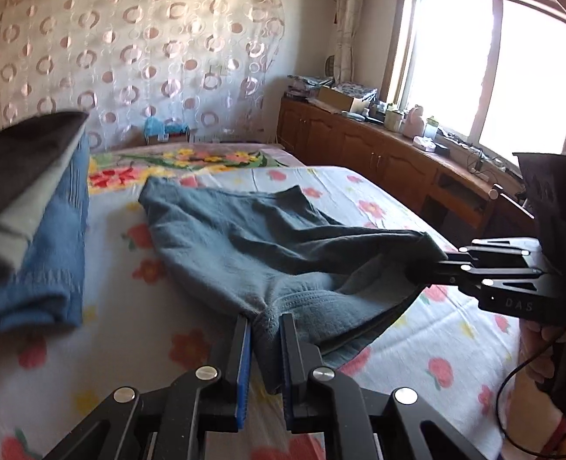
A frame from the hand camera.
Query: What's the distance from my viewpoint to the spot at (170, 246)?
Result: around 0.200 m
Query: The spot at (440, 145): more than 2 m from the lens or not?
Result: no
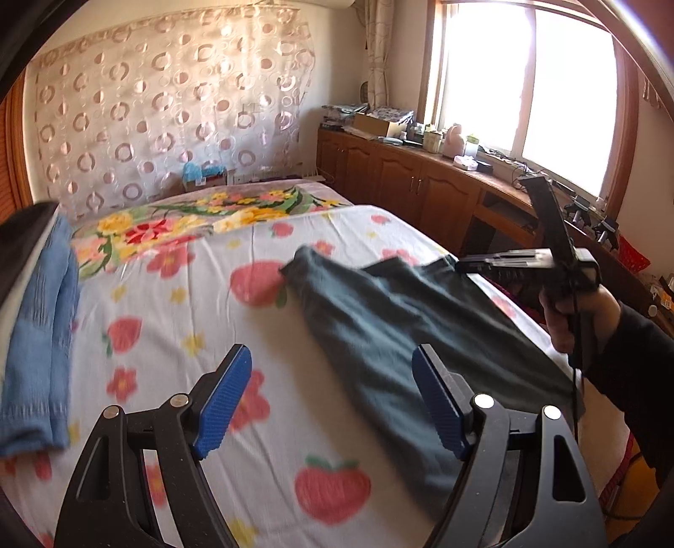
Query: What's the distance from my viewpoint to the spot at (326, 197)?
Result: around 1.248 m
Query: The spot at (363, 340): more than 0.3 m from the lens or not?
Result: no
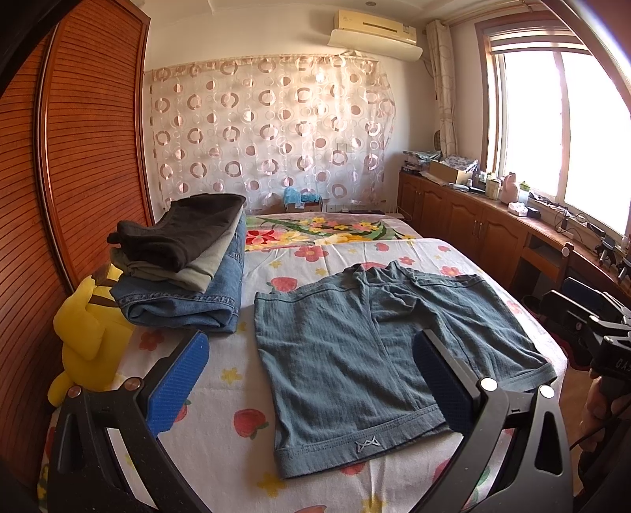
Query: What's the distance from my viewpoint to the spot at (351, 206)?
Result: around 2.228 m
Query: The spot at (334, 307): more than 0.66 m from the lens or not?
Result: no
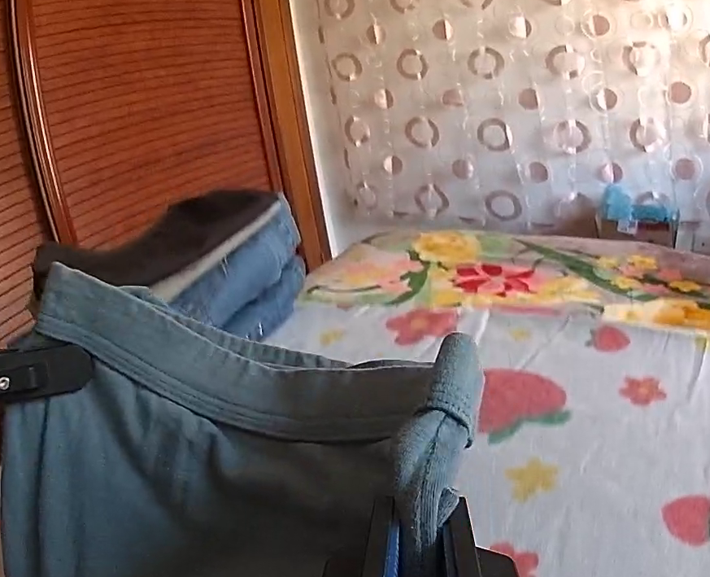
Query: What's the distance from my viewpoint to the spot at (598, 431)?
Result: around 0.284 m
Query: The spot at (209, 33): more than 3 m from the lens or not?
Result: no
